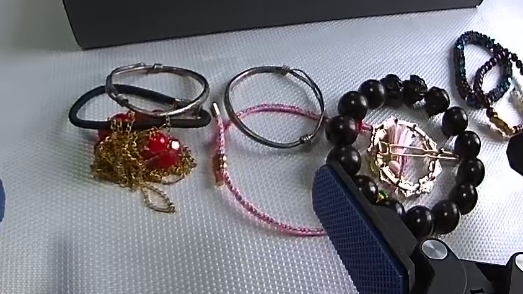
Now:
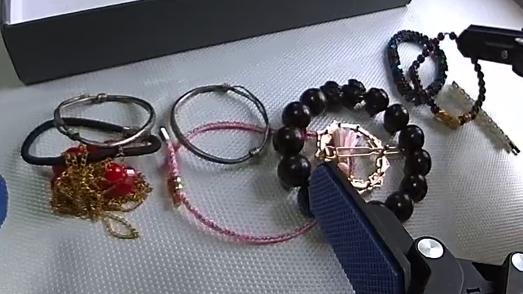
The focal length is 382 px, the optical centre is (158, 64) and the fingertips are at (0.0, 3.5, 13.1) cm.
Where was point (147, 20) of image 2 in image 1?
out of view
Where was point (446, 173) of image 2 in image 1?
[499, 185]
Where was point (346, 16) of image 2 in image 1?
[414, 10]
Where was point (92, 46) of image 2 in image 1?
[152, 14]
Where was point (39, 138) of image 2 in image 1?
[89, 102]
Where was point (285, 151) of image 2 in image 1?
[337, 142]
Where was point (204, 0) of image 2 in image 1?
out of view
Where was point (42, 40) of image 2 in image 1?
[103, 6]
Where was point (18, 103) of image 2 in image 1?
[72, 67]
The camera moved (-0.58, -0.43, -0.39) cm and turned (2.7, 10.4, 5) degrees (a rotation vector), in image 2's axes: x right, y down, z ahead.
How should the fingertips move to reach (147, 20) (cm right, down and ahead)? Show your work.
Same point in image 1: out of view, so can't triangulate
Estimated depth ≈ 19.0 cm
Right of the camera = (x − centre x) × depth ÷ focal length = (147 − 158) × 19.0 ÷ 382 = -0.5 cm
Down from the camera = (y − centre y) × depth ÷ focal length = (20 − 64) × 19.0 ÷ 382 = -2.2 cm
Offset = (right, down, depth) − fingertips = (-0.5, -2.2, 19.0) − (0.0, 3.5, 13.1) = (-0.5, -5.7, 5.9) cm
Between the fingers? no
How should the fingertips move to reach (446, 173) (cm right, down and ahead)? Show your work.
Same point in image 1: (499, 185)
Lens distortion: too large to triangulate
Estimated depth ≈ 15.1 cm
Right of the camera ≈ 15.0 cm
Down from the camera ≈ 5.6 cm
Offset = (right, down, depth) − fingertips = (15.0, 5.6, 15.1) − (0.0, 3.5, 13.1) = (15.0, 2.1, 2.0) cm
Between the fingers? no
